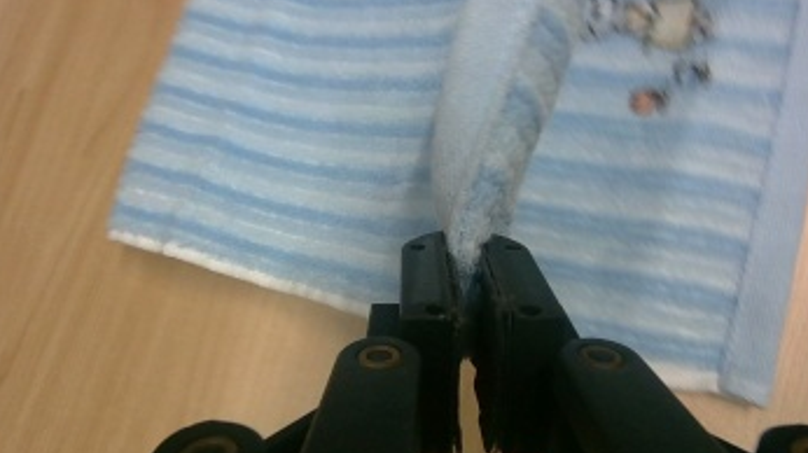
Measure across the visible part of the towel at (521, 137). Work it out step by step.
True size ≈ 27.5 cm
Opposite edges: (164, 68), (803, 193)
Size in the image = √((803 - 164)² + (193 - 68)²) = 651 px
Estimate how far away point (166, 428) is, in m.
0.213
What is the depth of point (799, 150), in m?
0.171
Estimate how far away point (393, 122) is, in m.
0.210
